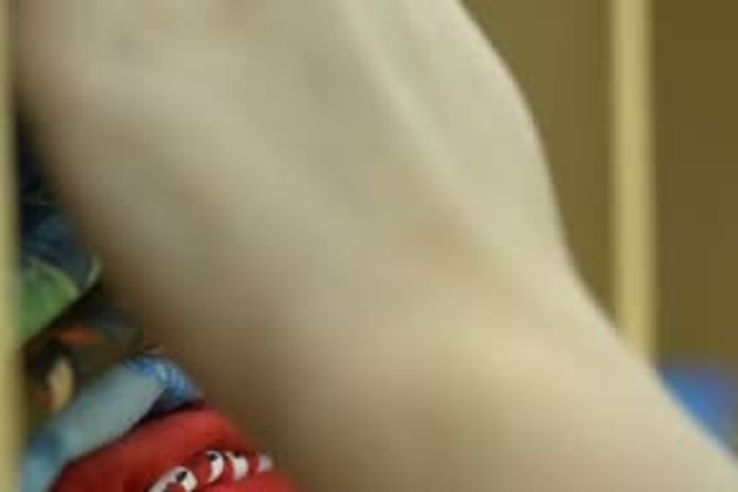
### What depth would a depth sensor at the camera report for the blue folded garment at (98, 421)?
Approximately 26.9 inches.

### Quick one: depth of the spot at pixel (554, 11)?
I'd estimate 33.7 inches.

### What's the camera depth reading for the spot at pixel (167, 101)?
Roughly 24.5 inches from the viewpoint.

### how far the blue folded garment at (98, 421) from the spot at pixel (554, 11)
Close to 10.0 inches.

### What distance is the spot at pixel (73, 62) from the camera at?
The depth is 24.7 inches.

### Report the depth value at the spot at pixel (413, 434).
23.1 inches from the camera.

